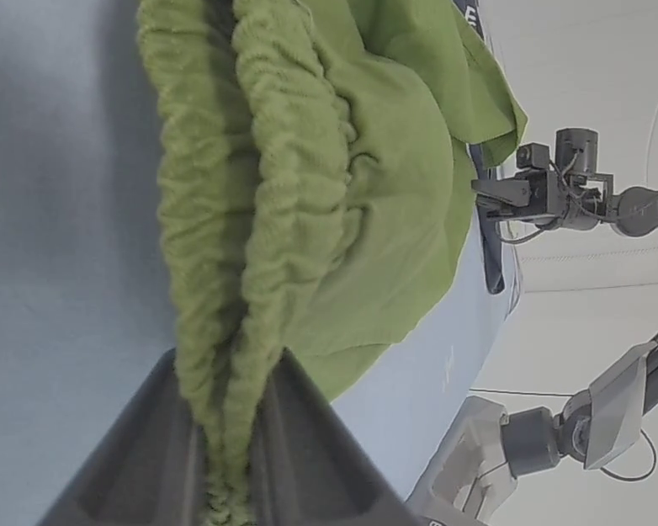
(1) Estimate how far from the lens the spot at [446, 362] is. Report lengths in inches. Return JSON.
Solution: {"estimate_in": 17}
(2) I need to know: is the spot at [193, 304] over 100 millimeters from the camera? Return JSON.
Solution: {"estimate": false}
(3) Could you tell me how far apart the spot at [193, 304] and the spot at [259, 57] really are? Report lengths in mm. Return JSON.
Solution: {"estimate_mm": 48}
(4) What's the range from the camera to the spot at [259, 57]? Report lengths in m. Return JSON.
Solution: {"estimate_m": 0.07}
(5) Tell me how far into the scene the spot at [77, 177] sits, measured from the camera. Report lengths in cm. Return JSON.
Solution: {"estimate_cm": 9}
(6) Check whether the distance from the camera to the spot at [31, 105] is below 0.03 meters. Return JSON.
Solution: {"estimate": false}
